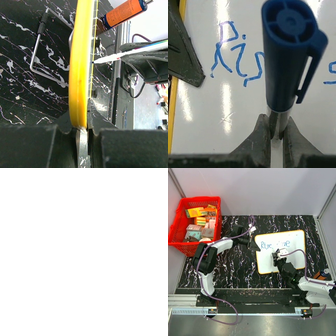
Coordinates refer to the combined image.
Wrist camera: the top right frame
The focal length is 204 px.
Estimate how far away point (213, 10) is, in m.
0.193
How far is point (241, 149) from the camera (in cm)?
8.7
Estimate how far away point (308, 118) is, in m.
0.188
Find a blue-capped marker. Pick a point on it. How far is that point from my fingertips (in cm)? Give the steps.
Where the fingertips would meet: at (278, 122), depth ~ 14.9 cm
Blue-capped marker: at (289, 46), depth ~ 4.5 cm
Forward = object depth - fingertip depth = 4.5 - 14.9 = -10.4 cm
Right of the fingertips ~ 0.4 cm
Down from the fingertips ~ -3.0 cm
Distance = sqrt(forward**2 + right**2 + down**2) = sqrt((-10.4)**2 + 0.4**2 + (-3.0)**2) = 10.8 cm
